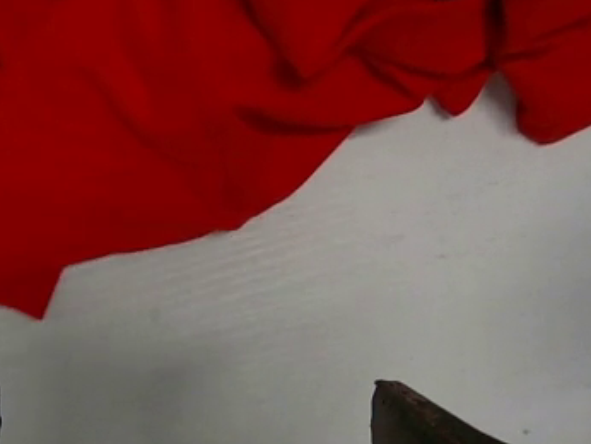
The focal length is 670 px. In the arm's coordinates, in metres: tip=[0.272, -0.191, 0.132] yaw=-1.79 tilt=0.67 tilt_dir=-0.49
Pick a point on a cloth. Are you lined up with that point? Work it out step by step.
Cloth: at (140, 72)
Where the gripper would land, going straight down: (129, 288)
Offset right in the picture ≈ 0.000 m
Offset up in the picture ≈ 0.075 m
Picture right, in the arm's axes = (cos(yaw), sin(yaw)) = (cos(-1.79), sin(-1.79)) = (-0.217, -0.976)
Picture up, in the arm's axes = (-sin(yaw), cos(yaw)) = (0.976, -0.217)
Move = offset right × picture right + offset up × picture up = 0.000 × (-0.217, -0.976) + 0.075 × (0.976, -0.217) = (0.073, -0.016) m
New position = tip + move = (0.272, -0.191) + (0.073, -0.016) = (0.345, -0.207) m
Length of the move = √(0.073² + (-0.016)²) = 0.075 m
Lined up (within 0.02 m)? 0.075 ≥ 0.02, so no
